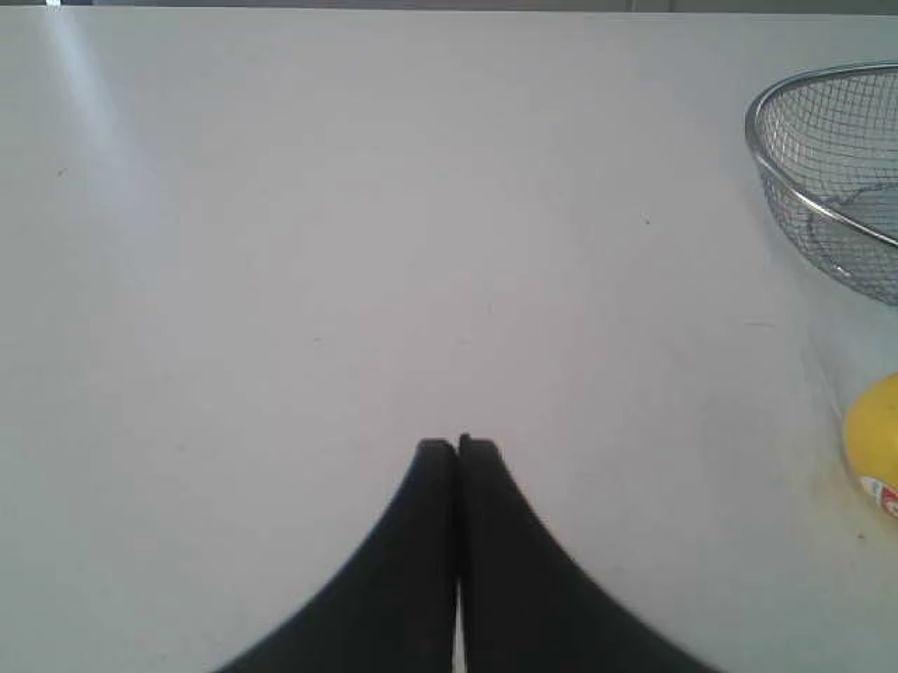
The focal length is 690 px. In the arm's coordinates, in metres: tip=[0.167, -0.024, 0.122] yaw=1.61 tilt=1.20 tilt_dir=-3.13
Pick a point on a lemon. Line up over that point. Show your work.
Lemon: at (877, 439)
Where the gripper would land: below the image
Offset right in the image ≈ 0.158 m
Offset up in the image ≈ 0.086 m
Image right, in the arm's axes = (cos(yaw), sin(yaw)) = (cos(1.61), sin(1.61)) = (-0.039, 0.999)
Image up, in the arm's axes = (-sin(yaw), cos(yaw)) = (-0.999, -0.039)
Move = offset right · image right + offset up · image up = 0.158 · (-0.039, 0.999) + 0.086 · (-0.999, -0.039) = (-0.092, 0.154) m
New position = tip + move = (0.167, -0.024) + (-0.092, 0.154) = (0.075, 0.130) m
Length of the move = √((-0.092)² + 0.154²) = 0.179 m
Lined up already (within 0.02 m)? 0.179 ≥ 0.02, so no
